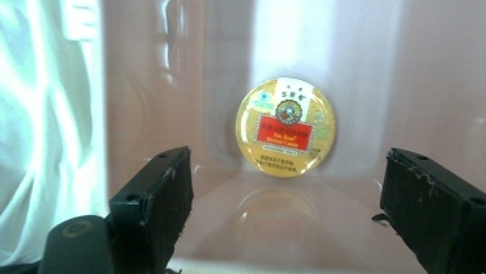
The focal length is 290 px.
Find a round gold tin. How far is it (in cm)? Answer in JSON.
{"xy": [286, 126], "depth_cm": 20.3}
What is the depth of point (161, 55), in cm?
21.8
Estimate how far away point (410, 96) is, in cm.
21.6
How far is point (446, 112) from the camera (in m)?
0.217
